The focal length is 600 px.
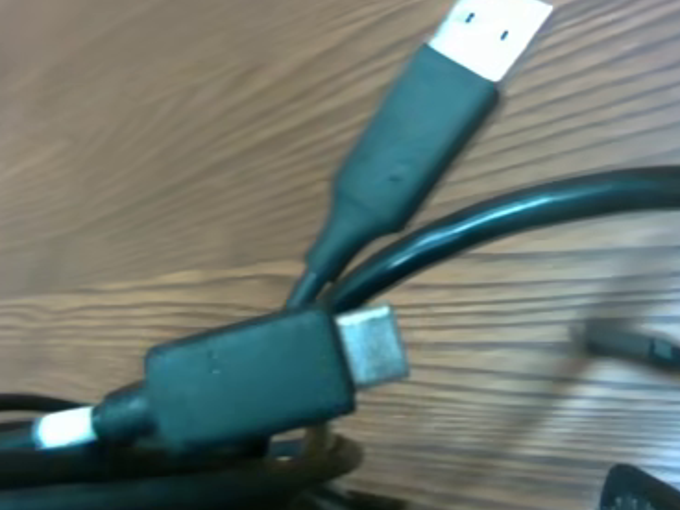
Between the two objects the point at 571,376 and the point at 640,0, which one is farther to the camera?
the point at 640,0

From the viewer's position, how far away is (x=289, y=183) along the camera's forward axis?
0.928 ft

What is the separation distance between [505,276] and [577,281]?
0.02 metres

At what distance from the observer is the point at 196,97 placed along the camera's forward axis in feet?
1.15

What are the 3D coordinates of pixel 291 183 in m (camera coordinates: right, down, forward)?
(-0.023, -0.033, 0.282)

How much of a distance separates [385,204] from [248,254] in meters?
0.18

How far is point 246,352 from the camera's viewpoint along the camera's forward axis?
9.4 centimetres

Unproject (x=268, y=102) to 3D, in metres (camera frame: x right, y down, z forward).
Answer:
(-0.037, -0.079, 0.311)

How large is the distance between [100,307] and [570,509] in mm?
264

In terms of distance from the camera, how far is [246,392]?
0.305 ft

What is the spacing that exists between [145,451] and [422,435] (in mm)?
129

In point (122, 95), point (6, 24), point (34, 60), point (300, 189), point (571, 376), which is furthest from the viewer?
point (6, 24)

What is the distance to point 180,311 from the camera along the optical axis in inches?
11.60

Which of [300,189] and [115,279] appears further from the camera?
[115,279]

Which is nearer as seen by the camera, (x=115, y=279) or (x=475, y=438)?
(x=475, y=438)

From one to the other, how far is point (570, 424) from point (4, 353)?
351 millimetres

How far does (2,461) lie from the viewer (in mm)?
82

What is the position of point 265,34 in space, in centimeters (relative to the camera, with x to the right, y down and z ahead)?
(-4.2, -12.2, 33.4)

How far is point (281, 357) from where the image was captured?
9.4 centimetres

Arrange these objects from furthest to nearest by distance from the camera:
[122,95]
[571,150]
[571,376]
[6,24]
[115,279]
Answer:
[6,24]
[122,95]
[115,279]
[571,150]
[571,376]

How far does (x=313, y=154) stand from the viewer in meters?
0.28

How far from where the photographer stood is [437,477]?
0.644 ft

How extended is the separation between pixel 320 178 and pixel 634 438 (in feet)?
0.53
